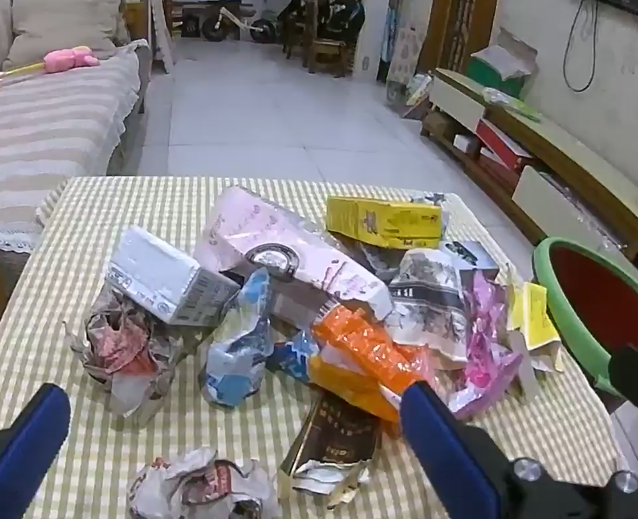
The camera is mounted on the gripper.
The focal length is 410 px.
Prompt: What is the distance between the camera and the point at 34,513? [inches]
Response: Around 6.2 inches

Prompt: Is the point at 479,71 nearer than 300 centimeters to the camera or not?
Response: Yep

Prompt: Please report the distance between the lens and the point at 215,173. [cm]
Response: Around 140.0 centimeters

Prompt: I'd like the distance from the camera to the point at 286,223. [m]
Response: Around 0.306 meters

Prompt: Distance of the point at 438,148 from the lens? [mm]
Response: Around 2094 millimeters

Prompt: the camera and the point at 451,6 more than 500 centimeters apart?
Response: Nope

